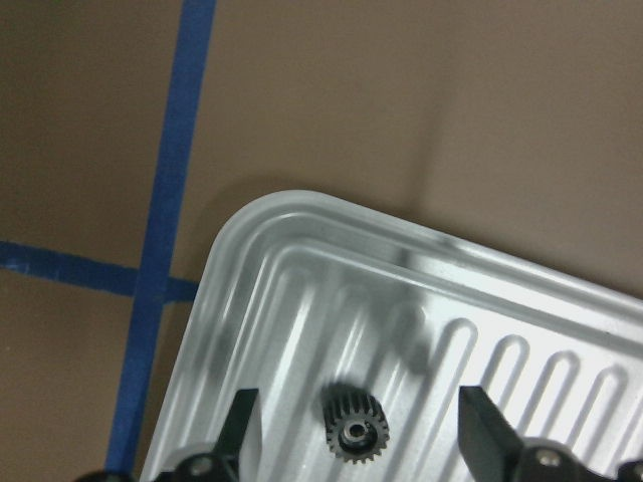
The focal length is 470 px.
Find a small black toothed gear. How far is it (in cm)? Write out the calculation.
Position in the image: (356, 422)
Endpoints: (352, 391), (360, 460)
Size in the image = √((360 − 352)² + (460 − 391)²) = 69 px
Actual size ≈ 2.2 cm
Depth = focal length × actual size ÷ size in the image = 470 × 2.2 ÷ 69 = 15.0 cm
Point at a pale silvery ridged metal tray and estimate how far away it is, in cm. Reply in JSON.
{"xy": [325, 290], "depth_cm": 15.9}
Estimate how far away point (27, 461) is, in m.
0.165
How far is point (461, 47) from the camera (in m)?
0.150
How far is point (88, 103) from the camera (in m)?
0.147
